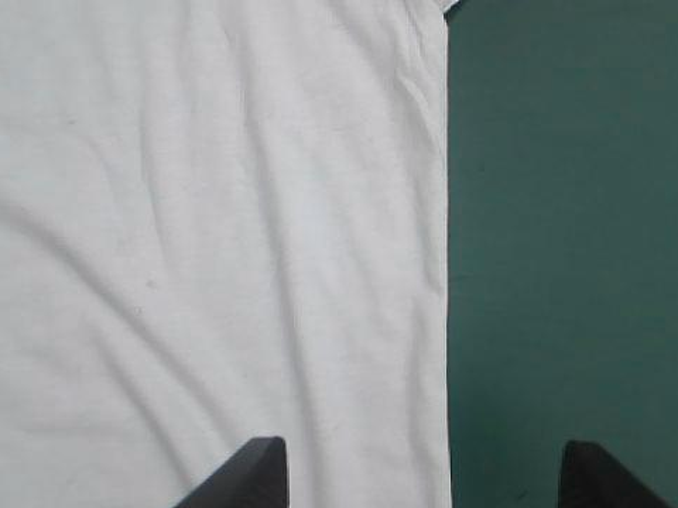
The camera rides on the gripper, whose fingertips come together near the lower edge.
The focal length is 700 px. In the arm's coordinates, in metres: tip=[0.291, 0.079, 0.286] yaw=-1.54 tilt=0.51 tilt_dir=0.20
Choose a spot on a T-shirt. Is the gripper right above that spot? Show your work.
T-shirt: pixel (205, 179)
Spot straight below the gripper: (455, 437)
Gap right in the picture ~ -0.122 m
Gap up in the picture ~ 0.121 m
Picture right, in the arm's axes = (cos(yaw), sin(yaw)) = (cos(-1.54), sin(-1.54)) = (0.031, -1.000)
Picture up, in the arm's axes = (-sin(yaw), cos(yaw)) = (1.000, 0.031)
Move = gap right * picture right + gap up * picture up = -0.122 * (0.031, -1.000) + 0.121 * (1.000, 0.031) = (0.117, 0.126) m
Goal = tip + move = (0.291, 0.079) + (0.117, 0.126) = (0.408, 0.205) m
Length of the move = sqrt(0.117**2 + 0.126**2) = 0.172 m
Lined up (within 0.02 m)? 0.172 >= 0.02, so no
